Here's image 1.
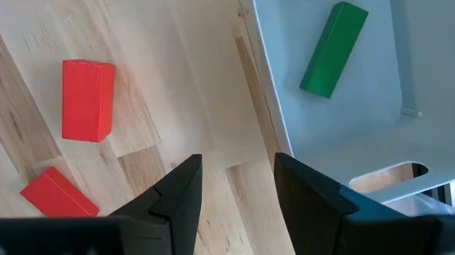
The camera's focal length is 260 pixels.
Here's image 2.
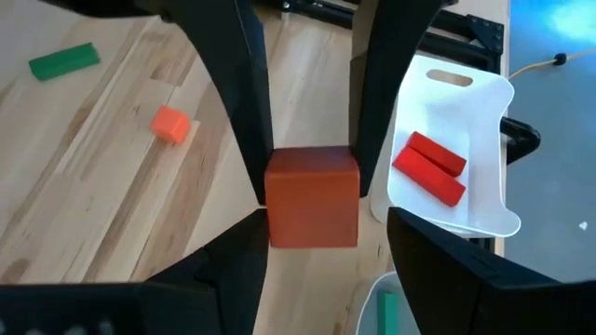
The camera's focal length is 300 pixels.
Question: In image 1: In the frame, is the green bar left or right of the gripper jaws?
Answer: Right

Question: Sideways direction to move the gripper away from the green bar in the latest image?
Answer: Right

